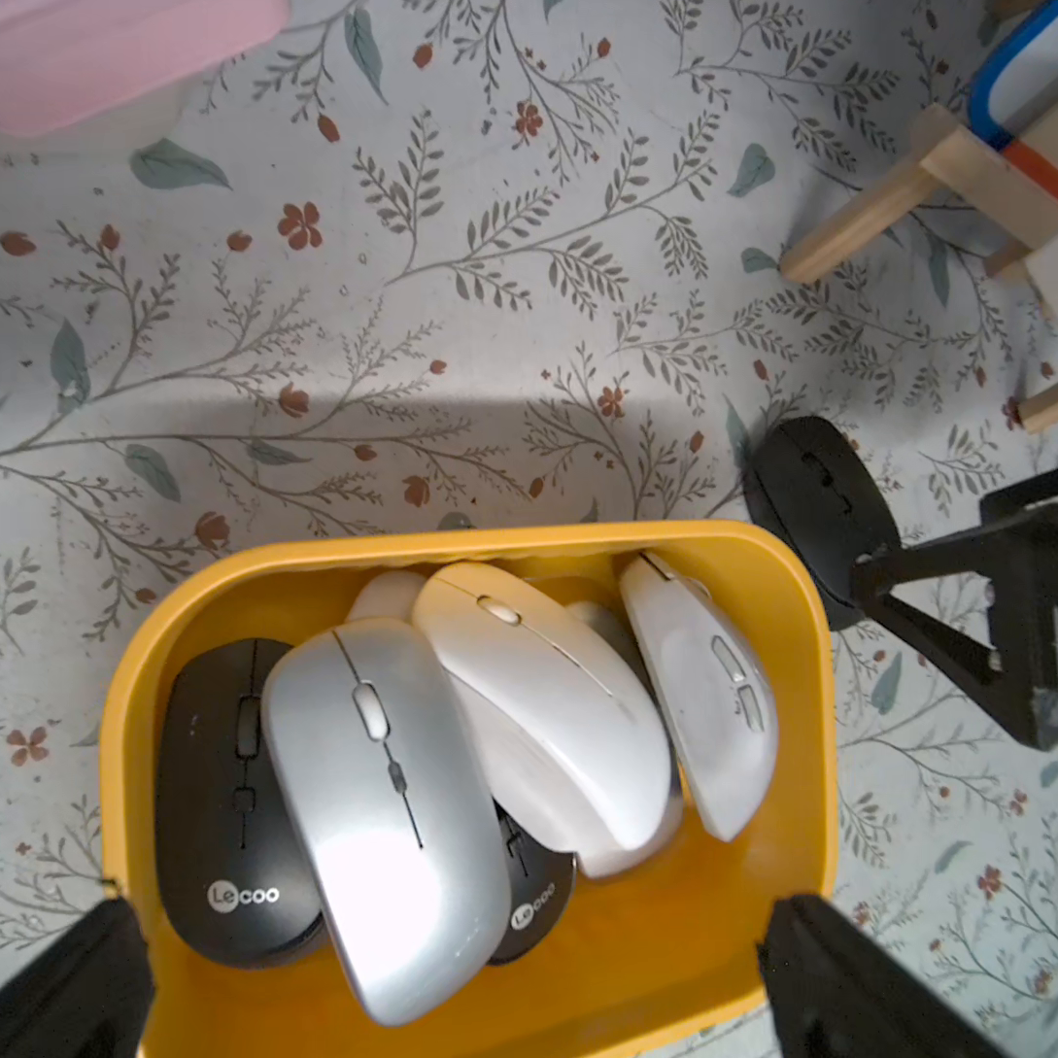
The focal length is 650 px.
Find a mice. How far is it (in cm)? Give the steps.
Location: (388, 816)
Edge pixels: (331, 628), (455, 993)
Span in pixels = sqrt((455 - 331)**2 + (993 - 628)**2) = 385 px
Physical span ~ 10.6 cm
Depth = focal length * physical span / span in pixels = 650 * 10.6 / 385 = 17.9 cm
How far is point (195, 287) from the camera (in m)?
0.229
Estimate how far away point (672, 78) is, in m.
0.292
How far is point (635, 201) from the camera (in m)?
0.287
